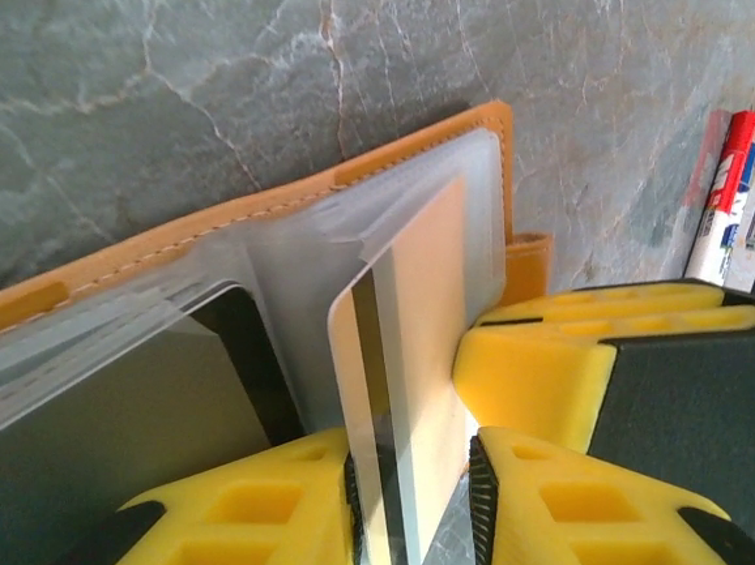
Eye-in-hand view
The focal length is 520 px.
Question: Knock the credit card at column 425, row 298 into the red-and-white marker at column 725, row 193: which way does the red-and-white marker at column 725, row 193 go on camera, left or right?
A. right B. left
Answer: A

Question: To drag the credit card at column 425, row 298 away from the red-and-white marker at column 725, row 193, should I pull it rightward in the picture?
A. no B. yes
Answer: A

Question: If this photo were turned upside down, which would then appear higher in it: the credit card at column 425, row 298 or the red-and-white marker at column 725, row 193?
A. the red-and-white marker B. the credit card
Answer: B

